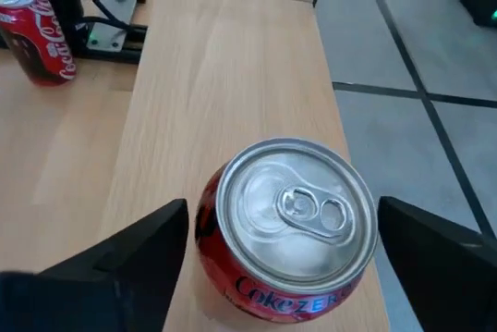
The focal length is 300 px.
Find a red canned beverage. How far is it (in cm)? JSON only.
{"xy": [24, 18], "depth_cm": 33.9}
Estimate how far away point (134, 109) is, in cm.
26.0
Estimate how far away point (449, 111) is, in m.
2.04
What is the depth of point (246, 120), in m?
0.28
